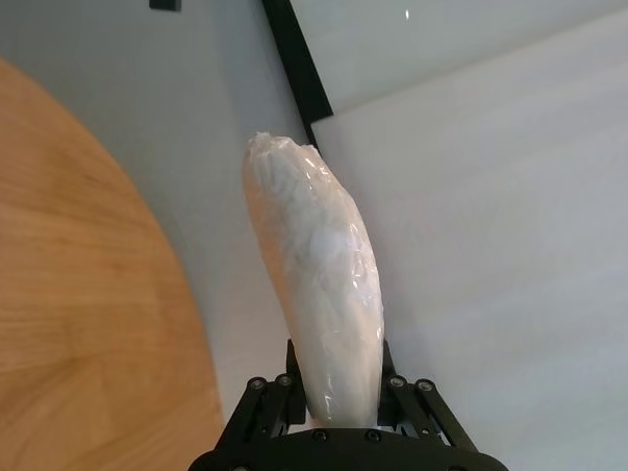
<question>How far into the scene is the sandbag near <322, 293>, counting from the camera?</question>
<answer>5.5 inches.</answer>
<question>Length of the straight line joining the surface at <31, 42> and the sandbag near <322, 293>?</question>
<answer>47.9 inches.</answer>
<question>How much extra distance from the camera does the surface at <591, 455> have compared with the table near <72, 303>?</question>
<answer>3.4 inches.</answer>
